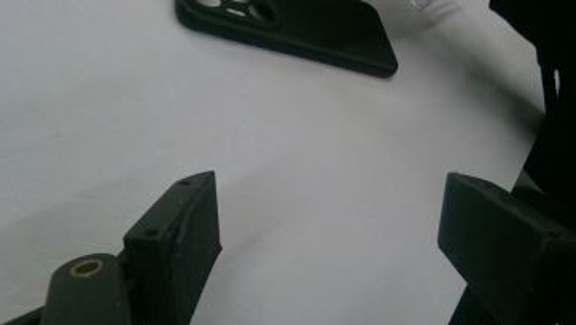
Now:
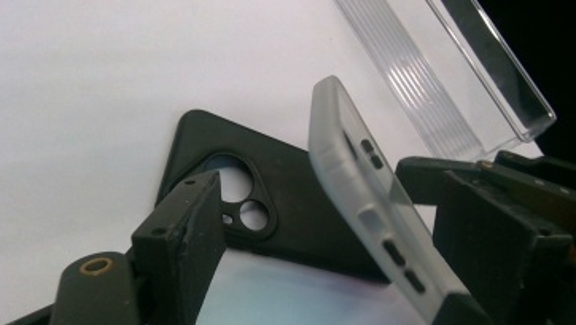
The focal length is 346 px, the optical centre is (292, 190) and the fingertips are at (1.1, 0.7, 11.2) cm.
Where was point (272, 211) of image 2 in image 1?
[277, 11]
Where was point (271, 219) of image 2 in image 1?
[276, 16]
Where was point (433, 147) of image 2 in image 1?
out of view
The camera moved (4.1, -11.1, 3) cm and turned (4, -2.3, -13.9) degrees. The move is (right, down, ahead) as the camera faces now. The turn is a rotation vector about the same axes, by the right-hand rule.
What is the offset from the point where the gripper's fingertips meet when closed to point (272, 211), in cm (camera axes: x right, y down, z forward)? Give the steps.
In image 1: (277, 11)
Lens distortion: small
With the camera's turn undone = (277, 11) rotated by (-4, 2.3, 13.9) degrees = (330, 43)
Disparity in y = 43 − 211 = -168 px
Pixels from centre = 43 − 190 = -147 px
Depth = (focal length × move down − pixels from centre × move ahead) ÷ disparity = (346 × (-11.1) − (-147) × 3) ÷ (-168) = (-3840.6 − (-441)) ÷ (-168) = -3399.6 ÷ (-168) = 20.2 cm
Right of the camera = (x − centre x) × depth ÷ focal length = (272 − 292) × 20.2 ÷ 346 = -1.2 cm
Down from the camera = (y − centre y) × depth ÷ focal length = (211 − 190) × 20.2 ÷ 346 = 1.2 cm
From the fingertips = (right, down, depth) − fingertips = (-1.2, 1.2, 20.2) − (1.1, 0.7, 11.2) = (-2.3, 0.5, 9.0) cm
Would closing now pinch that exact spot? no
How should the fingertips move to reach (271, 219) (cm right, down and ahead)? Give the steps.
In image 1: (276, 16)
Lens distortion: small
With the camera's turn undone = (276, 16) rotated by (-4, 2.3, 13.9) degrees = (328, 48)
Disparity in y = 48 − 219 = -171 px
Pixels from centre = 48 − 190 = -142 px
Depth = (focal length × move down − pixels from centre × move ahead) ÷ disparity = (346 × (-11.1) − (-142) × 3) ÷ (-171) = (-3840.6 − (-426)) ÷ (-171) = -3414.6 ÷ (-171) = 20.0 cm
Right of the camera = (x − centre x) × depth ÷ focal length = (271 − 292) × 20.0 ÷ 346 = -1.2 cm
Down from the camera = (y − centre y) × depth ÷ focal length = (219 − 190) × 20.0 ÷ 346 = 1.7 cm
From the fingertips = (right, down, depth) − fingertips = (-1.2, 1.7, 20.0) − (1.1, 0.7, 11.2) = (-2.3, 1.0, 8.8) cm
Would closing now pinch that exact spot? no
